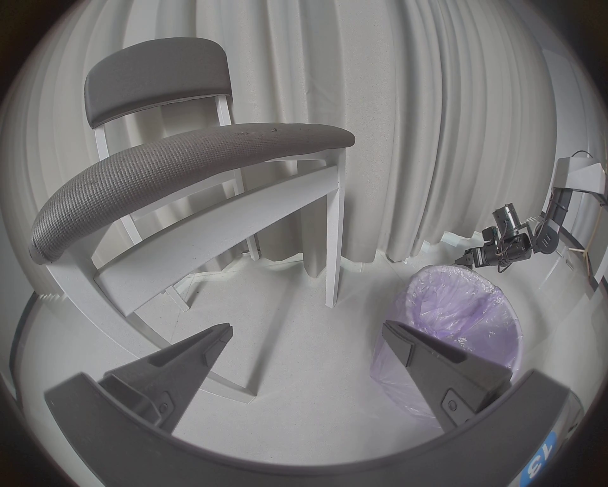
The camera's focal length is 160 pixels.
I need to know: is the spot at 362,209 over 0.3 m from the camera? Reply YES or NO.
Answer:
YES.
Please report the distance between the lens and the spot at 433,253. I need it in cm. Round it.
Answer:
Close to 63 cm.
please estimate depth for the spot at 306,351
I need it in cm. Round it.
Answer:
The camera is 37 cm from the spot at 306,351.
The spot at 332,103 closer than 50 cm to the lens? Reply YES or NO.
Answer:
YES.
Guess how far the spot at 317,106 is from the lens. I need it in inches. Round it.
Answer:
Roughly 11 in from the viewpoint.
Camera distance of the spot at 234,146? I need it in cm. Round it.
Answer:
The camera is 9 cm from the spot at 234,146.
